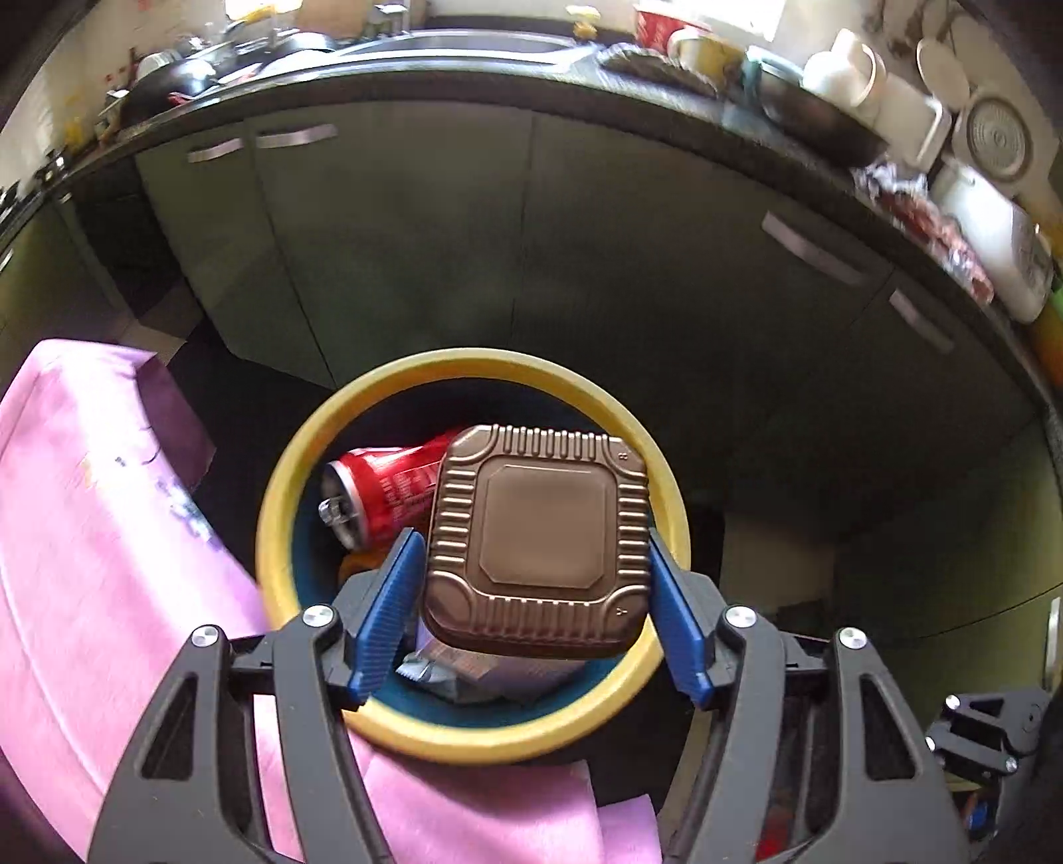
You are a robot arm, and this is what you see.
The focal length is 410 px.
Operator: Estimate how far from the lens the can at (x=378, y=490) is. Reply in plain English.
Robot: In camera coordinates, the can at (x=378, y=490) has a depth of 207mm.
Operator: Can I get the width of the small brown container? Reply in plain English.
Robot: A gripper closing on the small brown container needs an opening of about 55mm.
Operator: how far apart the small brown container at (x=540, y=517) and the can at (x=378, y=490)
Reply in plain English.
Robot: distance from the small brown container at (x=540, y=517) to the can at (x=378, y=490) is roughly 136mm
